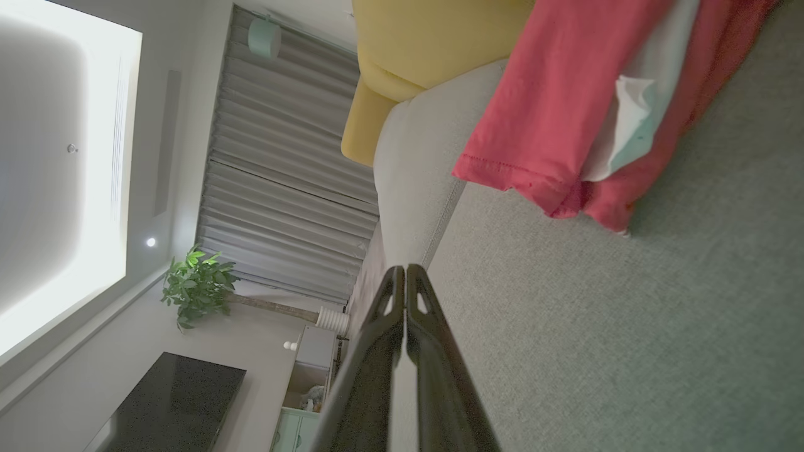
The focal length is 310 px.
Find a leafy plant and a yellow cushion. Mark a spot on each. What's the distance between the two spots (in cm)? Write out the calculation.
Leafy plant: at (196, 287), depth ~ 297.2 cm
Yellow cushion: at (369, 110), depth ~ 259.0 cm
Gap in the image plane ~ 230.2 cm
Depth gap = 297.2 - 259.0 = 38.2 cm
Distance = sqrt(gap in the image plane**2 + depth gap**2) = sqrt(230.2**2 + 38.2**2) = 233.3 cm
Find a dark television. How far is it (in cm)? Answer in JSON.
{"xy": [168, 416], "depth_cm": 215.7}
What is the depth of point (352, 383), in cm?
6.3
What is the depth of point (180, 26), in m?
2.68
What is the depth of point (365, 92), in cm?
252.0
